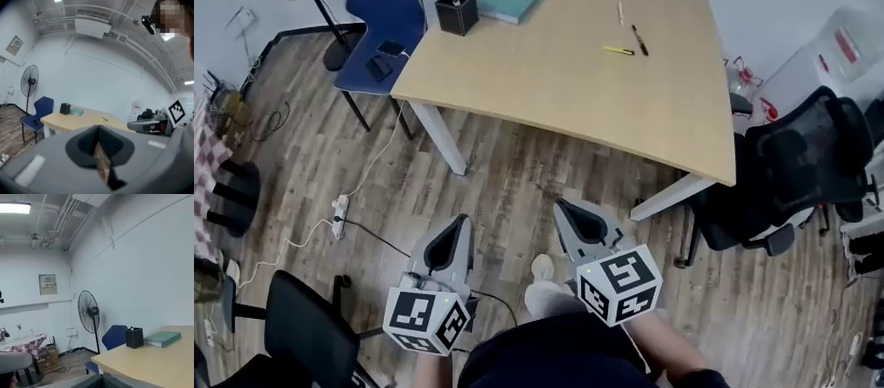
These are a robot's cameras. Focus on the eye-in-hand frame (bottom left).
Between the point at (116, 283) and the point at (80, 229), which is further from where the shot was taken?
The point at (80, 229)
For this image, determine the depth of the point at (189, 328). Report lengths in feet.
2.5 feet
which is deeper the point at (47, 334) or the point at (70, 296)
The point at (70, 296)
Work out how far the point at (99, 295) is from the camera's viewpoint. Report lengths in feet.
7.0 feet
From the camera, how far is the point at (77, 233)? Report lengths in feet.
9.1 feet
